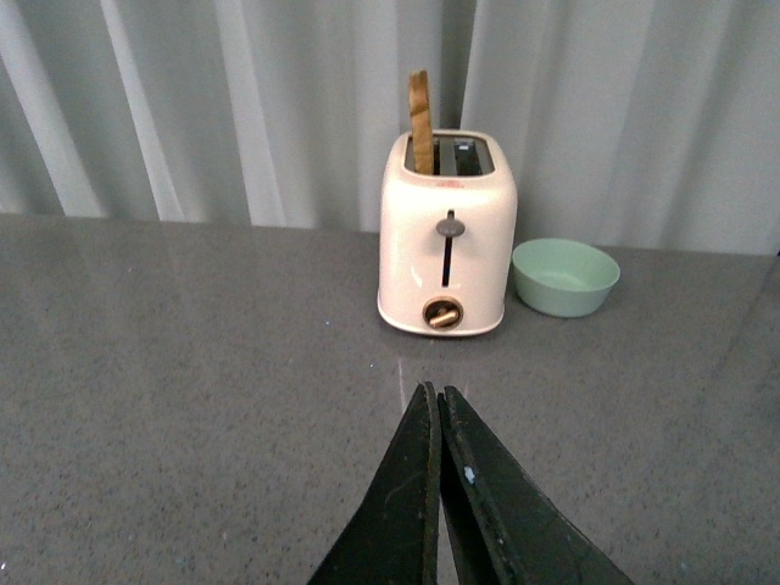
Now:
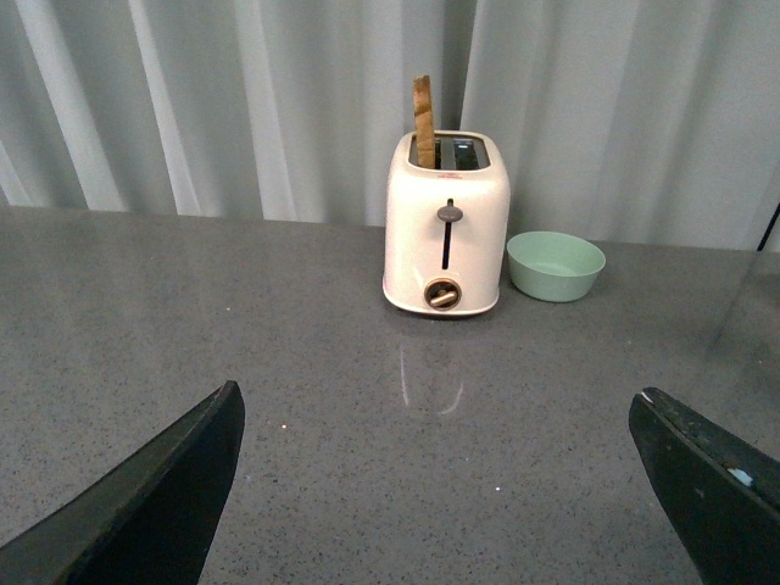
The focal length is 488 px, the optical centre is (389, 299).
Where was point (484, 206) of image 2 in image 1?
[488, 217]
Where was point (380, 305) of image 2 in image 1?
[375, 322]
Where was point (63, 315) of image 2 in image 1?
[28, 337]
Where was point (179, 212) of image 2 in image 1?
[161, 218]
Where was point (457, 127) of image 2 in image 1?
[457, 125]
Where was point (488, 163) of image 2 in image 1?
[491, 168]
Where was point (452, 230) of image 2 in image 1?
[453, 245]
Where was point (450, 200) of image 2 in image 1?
[450, 212]
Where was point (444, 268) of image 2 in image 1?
[444, 286]
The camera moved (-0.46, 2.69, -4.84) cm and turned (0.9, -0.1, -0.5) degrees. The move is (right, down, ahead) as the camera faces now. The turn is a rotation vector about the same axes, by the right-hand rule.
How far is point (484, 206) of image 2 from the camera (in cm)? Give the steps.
In image 1: (488, 217)
Lens distortion: small
With the camera's turn undone = (488, 217) rotated by (-0.9, 0.1, 0.5) degrees = (489, 226)
Parallax in y = 226 - 206 = 20 px
Pixels from centre = 226 - 299 = -73 px
Depth = (focal length * move down - pixels from centre * move ahead) / parallax = (488 * 2.69 - (-73) * (-4.84)) / 20 = (1312.72 - 353.32) / 20 = 959.4 / 20 = 48.0 cm
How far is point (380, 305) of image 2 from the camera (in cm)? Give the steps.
In image 1: (375, 322)
Lens distortion: small
With the camera's turn undone = (375, 322) rotated by (-0.9, 0.1, 0.5) degrees = (376, 330)
Parallax in y = 330 - 305 = 25 px
Pixels from centre = 330 - 299 = 31 px
Depth = (focal length * move down - pixels from centre * move ahead) / parallax = (488 * 2.69 - 31 * (-4.84)) / 25 = (1312.72 - (-150.04)) / 25 = 1462.76 / 25 = 58.5 cm
